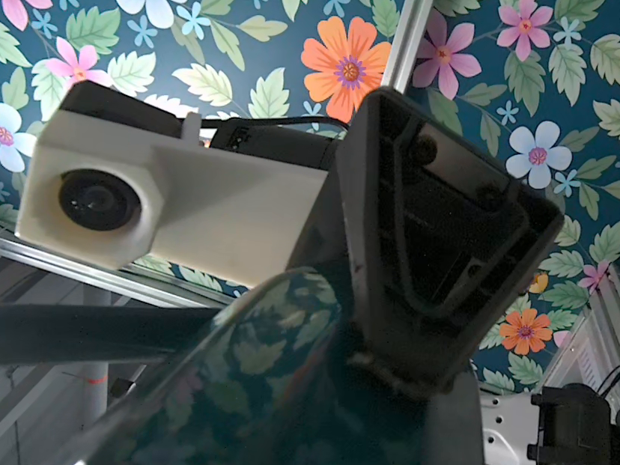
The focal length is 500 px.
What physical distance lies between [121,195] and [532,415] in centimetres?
38.3

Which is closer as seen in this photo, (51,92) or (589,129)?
(589,129)

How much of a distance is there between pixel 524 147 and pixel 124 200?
569mm

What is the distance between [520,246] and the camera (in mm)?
126

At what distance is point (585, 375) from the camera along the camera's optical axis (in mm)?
627

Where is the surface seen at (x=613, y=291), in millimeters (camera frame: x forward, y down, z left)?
(626, 77, -426)

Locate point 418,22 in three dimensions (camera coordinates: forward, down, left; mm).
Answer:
(584, -226, -127)

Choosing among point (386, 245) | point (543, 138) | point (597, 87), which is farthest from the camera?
point (543, 138)

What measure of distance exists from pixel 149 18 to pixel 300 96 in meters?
0.188

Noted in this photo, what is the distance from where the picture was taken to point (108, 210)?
0.614 feet

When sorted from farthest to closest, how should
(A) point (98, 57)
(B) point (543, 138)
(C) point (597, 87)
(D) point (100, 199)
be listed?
(A) point (98, 57)
(B) point (543, 138)
(C) point (597, 87)
(D) point (100, 199)

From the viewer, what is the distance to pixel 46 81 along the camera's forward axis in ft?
2.593

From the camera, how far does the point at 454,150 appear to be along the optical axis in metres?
0.141

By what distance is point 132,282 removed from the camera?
867 mm

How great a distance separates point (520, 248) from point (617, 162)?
1.968ft

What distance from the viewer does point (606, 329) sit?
607 millimetres

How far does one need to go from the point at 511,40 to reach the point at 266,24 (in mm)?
297

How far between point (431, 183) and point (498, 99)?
1.774 ft

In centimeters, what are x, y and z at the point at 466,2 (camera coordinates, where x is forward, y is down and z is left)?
(58.5, -25.5, -18.4)

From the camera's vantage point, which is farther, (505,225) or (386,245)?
(505,225)

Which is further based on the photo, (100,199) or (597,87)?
(597,87)

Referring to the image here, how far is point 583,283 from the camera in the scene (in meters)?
0.689

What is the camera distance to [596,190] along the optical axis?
0.625m
